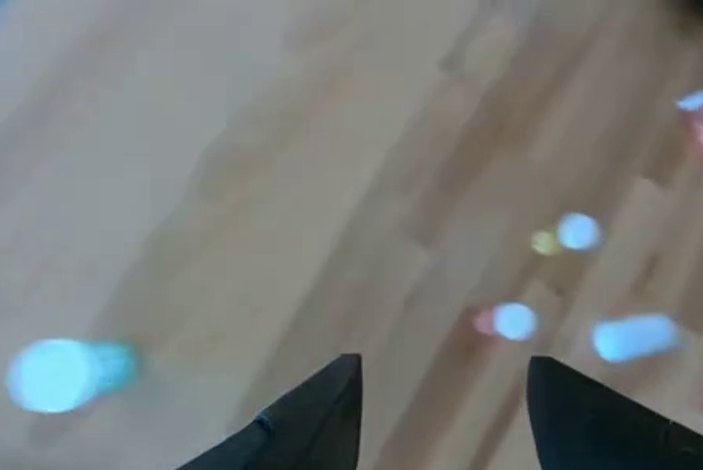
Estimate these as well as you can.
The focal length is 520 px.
Input: Which direction and how far sideways to align the fingertips with the white cap? In centimeters, please. Just the number. Use signs: + is right.
Output: -13.6
Input: Camera-to-white cap range? In centimeters, please. Just the number.
Output: 18.3
